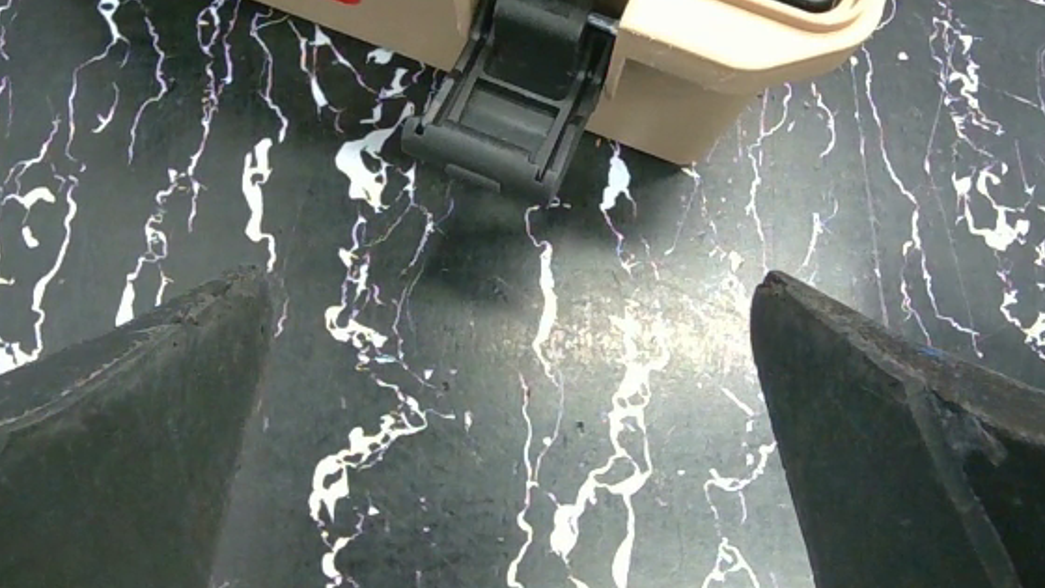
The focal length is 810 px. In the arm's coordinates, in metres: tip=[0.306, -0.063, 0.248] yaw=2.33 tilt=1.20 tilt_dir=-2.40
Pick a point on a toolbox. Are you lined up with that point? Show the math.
Toolbox: at (594, 23)
Where the gripper would land if lowered vertically: (504, 387)
Gap right in the picture ≈ 0.027 m
Gap up in the picture ≈ 0.100 m
Picture right, in the arm's axes = (cos(yaw), sin(yaw)) = (cos(2.33), sin(2.33)) = (-0.688, 0.725)
Picture up, in the arm's axes = (-sin(yaw), cos(yaw)) = (-0.725, -0.688)
Move = gap right × picture right + gap up × picture up = 0.027 × (-0.688, 0.725) + 0.100 × (-0.725, -0.688) = (-0.091, -0.049) m
Goal = tip + move = (0.306, -0.063) + (-0.091, -0.049) = (0.215, -0.112) m
Length of the move = √((-0.091)² + (-0.049)²) = 0.103 m
Lined up (within 0.02 m)? 0.103 ≥ 0.02, so no
